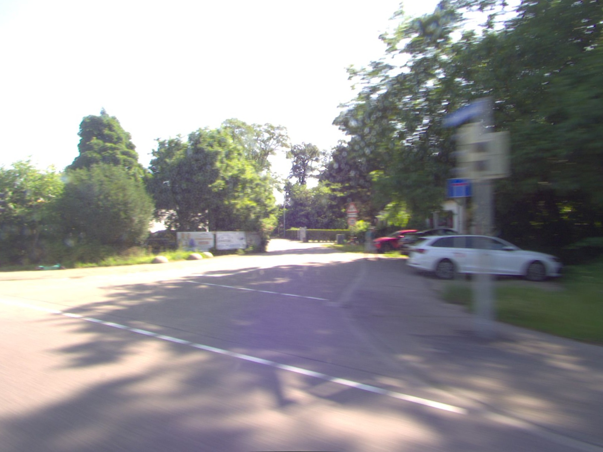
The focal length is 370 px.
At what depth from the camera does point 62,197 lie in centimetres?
1883

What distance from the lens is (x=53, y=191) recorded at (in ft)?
63.5

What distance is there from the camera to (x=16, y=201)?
19.0m

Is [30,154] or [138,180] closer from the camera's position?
[30,154]

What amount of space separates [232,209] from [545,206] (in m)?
18.7

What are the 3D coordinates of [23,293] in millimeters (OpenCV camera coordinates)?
(-7163, 1668, 9325)

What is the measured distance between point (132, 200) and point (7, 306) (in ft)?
40.6

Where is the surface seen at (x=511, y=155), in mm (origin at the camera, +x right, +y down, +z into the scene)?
(6301, -2024, 11322)

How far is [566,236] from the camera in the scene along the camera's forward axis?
707 inches

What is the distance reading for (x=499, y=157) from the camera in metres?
5.35

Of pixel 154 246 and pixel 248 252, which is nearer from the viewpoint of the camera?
pixel 154 246

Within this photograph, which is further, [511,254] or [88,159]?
[88,159]

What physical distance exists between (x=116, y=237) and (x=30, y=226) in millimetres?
4318

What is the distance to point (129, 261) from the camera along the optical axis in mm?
18601

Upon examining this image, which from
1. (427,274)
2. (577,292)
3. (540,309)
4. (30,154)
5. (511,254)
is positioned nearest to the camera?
(540,309)

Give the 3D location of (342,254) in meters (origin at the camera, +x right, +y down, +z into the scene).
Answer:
(2.64, 1.77, 24.05)

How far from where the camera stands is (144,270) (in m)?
15.4

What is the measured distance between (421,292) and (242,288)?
4.68 m

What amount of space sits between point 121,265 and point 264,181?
12.6 metres

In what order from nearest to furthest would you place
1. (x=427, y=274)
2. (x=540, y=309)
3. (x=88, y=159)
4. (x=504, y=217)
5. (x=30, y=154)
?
1. (x=540, y=309)
2. (x=427, y=274)
3. (x=504, y=217)
4. (x=30, y=154)
5. (x=88, y=159)

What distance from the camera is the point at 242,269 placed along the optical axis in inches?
557

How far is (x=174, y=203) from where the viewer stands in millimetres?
26596

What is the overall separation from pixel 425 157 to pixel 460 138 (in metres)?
9.20
